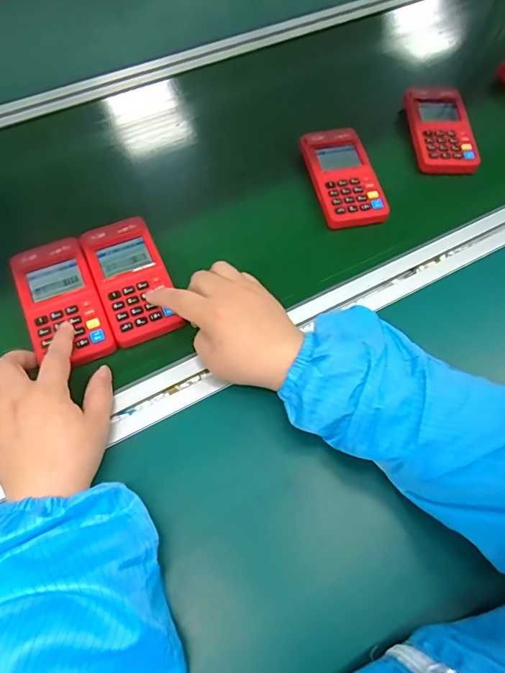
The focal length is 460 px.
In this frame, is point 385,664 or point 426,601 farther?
point 426,601

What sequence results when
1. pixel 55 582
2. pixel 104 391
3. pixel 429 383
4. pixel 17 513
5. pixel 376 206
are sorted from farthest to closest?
pixel 376 206, pixel 104 391, pixel 429 383, pixel 17 513, pixel 55 582

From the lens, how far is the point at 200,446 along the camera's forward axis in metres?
0.396

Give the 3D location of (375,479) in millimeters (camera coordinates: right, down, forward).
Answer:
(101, 118, 375)

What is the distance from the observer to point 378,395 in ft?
1.118

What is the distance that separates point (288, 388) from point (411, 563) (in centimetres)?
17.1

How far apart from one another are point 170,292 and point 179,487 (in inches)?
6.64

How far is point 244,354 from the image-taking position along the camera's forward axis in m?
0.374

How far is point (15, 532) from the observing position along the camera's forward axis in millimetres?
278

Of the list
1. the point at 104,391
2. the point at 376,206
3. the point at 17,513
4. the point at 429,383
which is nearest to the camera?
the point at 17,513

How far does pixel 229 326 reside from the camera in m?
0.371

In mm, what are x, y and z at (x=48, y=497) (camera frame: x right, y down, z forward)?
(-140, 111, 312)

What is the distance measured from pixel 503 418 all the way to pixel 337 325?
139 mm

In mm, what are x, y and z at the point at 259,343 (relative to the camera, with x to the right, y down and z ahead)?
(6, 6, 370)

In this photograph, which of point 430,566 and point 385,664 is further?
point 430,566

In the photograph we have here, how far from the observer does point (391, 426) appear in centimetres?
33.6

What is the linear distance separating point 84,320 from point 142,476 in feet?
0.508

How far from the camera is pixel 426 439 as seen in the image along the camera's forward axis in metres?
0.325

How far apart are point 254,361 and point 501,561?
0.728 ft

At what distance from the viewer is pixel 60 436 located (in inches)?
13.01

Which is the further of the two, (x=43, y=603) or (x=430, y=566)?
(x=430, y=566)

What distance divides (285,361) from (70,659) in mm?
241

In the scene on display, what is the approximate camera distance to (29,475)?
32.0 cm
